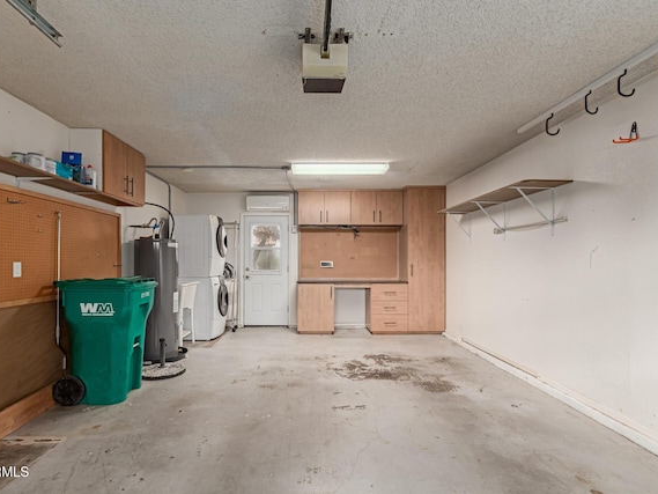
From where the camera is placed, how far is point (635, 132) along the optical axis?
253 cm

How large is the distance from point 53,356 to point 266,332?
3.33 metres

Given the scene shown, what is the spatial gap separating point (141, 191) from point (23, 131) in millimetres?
1418

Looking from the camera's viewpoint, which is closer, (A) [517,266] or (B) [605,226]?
(B) [605,226]

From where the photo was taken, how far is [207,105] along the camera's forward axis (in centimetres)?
288

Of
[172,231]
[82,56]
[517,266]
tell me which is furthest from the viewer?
[172,231]

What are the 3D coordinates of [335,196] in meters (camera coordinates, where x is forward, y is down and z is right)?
(6.34, -0.92, 0.11)

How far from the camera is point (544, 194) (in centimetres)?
352

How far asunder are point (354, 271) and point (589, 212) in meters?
4.17

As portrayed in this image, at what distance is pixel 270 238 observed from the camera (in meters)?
6.57

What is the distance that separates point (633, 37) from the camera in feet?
6.74

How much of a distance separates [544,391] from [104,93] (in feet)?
15.0

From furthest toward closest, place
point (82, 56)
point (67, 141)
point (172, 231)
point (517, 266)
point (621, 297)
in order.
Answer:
point (172, 231) > point (517, 266) > point (67, 141) > point (621, 297) > point (82, 56)

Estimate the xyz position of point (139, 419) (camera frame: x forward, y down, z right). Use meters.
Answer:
(2.70, 1.34, -1.48)

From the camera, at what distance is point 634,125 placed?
255cm

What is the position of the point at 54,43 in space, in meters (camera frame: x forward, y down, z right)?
(1.98, -1.17, -1.58)

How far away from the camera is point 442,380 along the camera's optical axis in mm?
3723

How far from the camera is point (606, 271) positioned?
279 centimetres

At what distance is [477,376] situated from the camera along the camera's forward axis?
12.6ft

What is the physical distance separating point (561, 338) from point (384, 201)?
3.70 m

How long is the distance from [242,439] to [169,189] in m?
4.44

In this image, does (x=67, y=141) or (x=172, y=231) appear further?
(x=172, y=231)

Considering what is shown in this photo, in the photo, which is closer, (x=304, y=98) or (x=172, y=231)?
(x=304, y=98)
